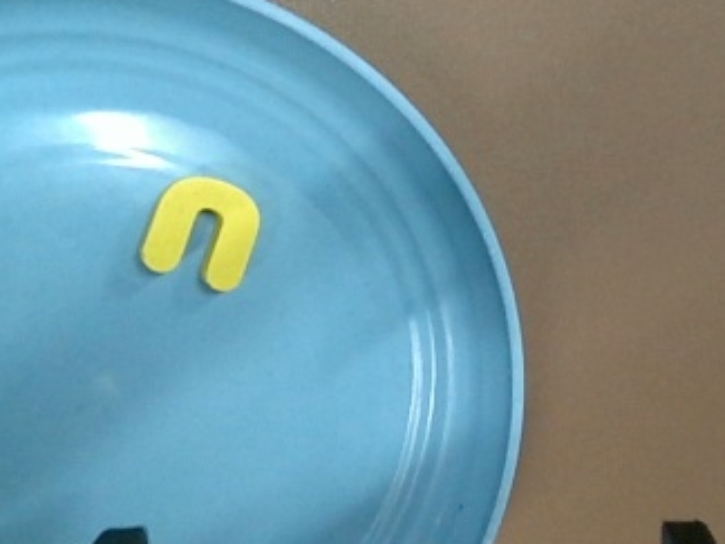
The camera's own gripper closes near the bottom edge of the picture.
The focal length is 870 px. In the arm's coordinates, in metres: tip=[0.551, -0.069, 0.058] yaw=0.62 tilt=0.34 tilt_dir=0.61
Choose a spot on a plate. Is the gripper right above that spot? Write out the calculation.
Plate: pixel (415, 417)
Going straight down, the gripper lands at: (345, 436)
Gap right in the picture ≈ 0.017 m
Gap up in the picture ≈ 0.004 m
Picture right, in the arm's axes = (cos(yaw), sin(yaw)) = (cos(0.62), sin(0.62)) = (0.814, 0.581)
Picture up, in the arm's axes = (-sin(yaw), cos(yaw)) = (-0.581, 0.814)
Move = gap right × picture right + gap up × picture up = 0.017 × (0.814, 0.581) + 0.004 × (-0.581, 0.814) = (0.012, 0.013) m
New position = tip + move = (0.551, -0.069) + (0.012, 0.013) = (0.563, -0.056) m
Distance to move = √(0.012² + 0.013²) = 0.018 m
Lined up (within 0.02 m)? 0.018 < 0.02, so yes
